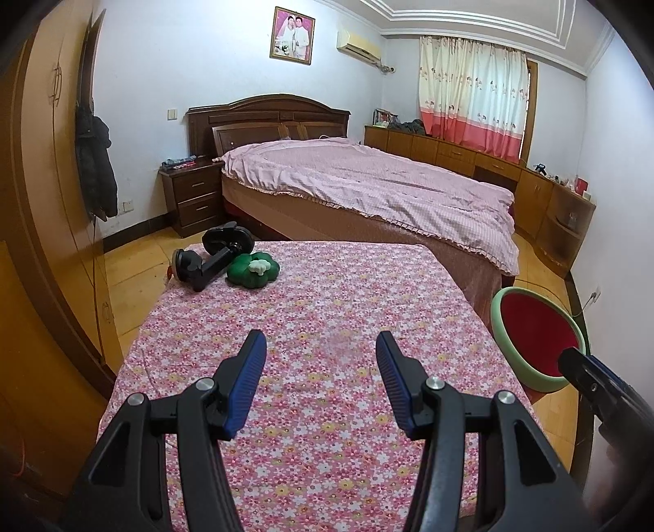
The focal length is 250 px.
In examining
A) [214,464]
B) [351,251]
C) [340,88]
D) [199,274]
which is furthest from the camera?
[340,88]

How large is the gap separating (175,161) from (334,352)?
1.951 metres

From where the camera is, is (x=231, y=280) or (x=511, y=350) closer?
(x=511, y=350)

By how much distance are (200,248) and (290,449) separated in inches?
18.24

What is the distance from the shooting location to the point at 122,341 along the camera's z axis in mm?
880

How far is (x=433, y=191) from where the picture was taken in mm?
1283

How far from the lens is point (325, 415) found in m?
0.242

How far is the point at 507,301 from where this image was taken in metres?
0.422

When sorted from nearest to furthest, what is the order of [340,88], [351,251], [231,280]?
[231,280], [351,251], [340,88]

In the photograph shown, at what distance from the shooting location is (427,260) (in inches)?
20.89

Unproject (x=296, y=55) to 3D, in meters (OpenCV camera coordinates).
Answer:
(-0.290, -2.255, 1.899)

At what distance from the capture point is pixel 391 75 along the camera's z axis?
289.6 centimetres

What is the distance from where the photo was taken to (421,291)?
43.7cm

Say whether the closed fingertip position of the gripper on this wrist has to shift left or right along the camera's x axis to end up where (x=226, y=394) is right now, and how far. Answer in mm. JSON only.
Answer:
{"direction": "left", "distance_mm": 32}

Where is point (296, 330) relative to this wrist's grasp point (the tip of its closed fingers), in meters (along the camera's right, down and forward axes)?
(-0.038, 0.049, 0.215)

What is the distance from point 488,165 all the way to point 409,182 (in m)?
1.887

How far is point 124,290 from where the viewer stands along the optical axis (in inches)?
45.68

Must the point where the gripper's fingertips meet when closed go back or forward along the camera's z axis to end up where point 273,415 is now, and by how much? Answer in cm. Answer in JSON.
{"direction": "forward", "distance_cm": 10.9}

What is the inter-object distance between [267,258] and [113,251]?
6.223 feet

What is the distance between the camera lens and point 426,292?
0.432m

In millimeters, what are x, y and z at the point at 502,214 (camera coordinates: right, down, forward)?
(993, -315, 1120)

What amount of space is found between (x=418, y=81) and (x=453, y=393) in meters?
3.983

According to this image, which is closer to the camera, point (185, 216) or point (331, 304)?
point (331, 304)

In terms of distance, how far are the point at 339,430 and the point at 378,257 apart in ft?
1.228

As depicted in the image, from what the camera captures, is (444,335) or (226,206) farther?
(226,206)

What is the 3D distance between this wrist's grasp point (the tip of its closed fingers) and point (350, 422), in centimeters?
16.8

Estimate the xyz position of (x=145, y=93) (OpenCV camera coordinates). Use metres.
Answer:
(-1.338, -1.331, 1.157)
